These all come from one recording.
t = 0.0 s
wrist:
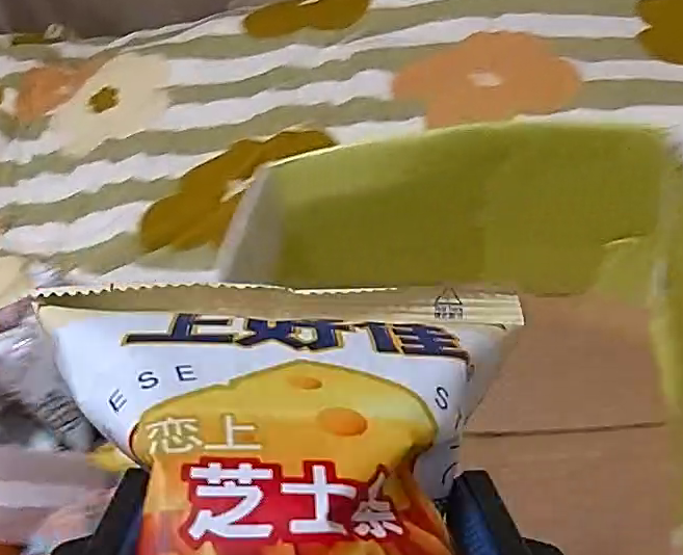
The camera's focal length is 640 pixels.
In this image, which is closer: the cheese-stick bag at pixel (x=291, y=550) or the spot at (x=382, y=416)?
the cheese-stick bag at pixel (x=291, y=550)
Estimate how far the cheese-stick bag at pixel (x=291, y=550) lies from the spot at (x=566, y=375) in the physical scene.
317 mm
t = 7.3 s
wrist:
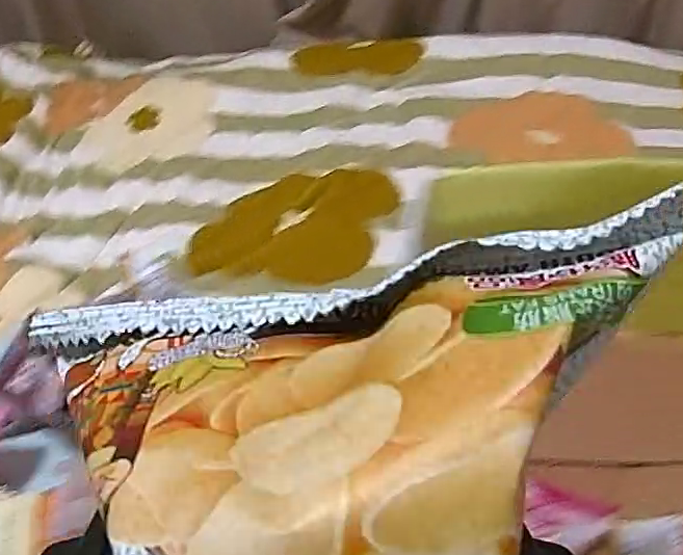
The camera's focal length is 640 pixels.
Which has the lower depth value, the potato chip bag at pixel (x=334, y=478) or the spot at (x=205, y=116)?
the potato chip bag at pixel (x=334, y=478)
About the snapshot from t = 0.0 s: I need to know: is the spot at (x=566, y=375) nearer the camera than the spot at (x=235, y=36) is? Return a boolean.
true
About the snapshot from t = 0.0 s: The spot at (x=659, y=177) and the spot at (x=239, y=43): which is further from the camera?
the spot at (x=239, y=43)
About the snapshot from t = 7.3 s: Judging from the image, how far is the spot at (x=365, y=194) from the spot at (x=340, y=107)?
283 mm
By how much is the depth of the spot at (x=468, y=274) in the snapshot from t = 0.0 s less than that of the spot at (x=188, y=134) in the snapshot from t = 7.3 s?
692 mm
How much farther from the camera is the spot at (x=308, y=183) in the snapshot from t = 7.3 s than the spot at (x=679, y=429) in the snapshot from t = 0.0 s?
620 mm
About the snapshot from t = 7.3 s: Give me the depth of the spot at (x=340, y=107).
1095 mm
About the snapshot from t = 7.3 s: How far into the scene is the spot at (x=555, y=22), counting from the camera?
1275 mm
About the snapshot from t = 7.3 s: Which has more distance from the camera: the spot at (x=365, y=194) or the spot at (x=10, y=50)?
the spot at (x=10, y=50)
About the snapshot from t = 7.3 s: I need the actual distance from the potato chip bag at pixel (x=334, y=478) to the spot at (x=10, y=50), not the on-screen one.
1674 mm
